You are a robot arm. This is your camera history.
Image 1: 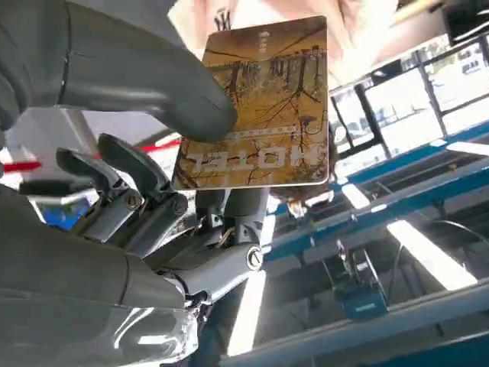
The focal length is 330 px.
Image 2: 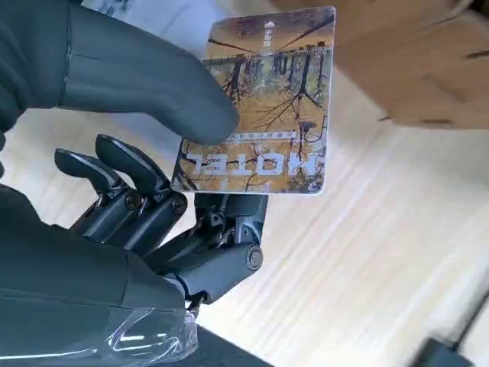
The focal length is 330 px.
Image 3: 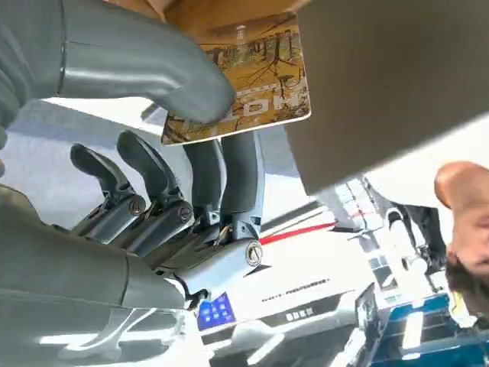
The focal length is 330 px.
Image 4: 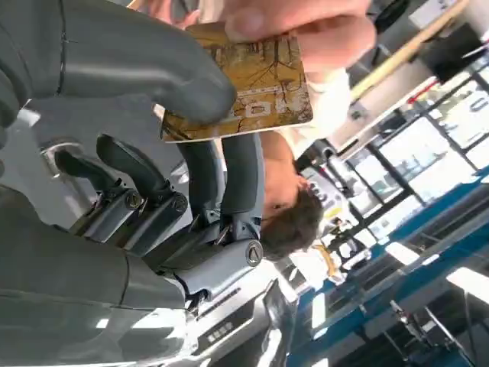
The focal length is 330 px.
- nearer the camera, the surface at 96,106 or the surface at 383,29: surface at 96,106
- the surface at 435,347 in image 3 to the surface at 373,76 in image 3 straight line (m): 4.45
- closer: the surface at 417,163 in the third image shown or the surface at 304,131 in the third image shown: surface at 304,131 in the third image shown
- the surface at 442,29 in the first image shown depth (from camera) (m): 2.59
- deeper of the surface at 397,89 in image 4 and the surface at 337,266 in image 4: surface at 397,89 in image 4
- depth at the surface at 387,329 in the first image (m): 2.15
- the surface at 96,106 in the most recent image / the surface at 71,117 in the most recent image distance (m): 0.16
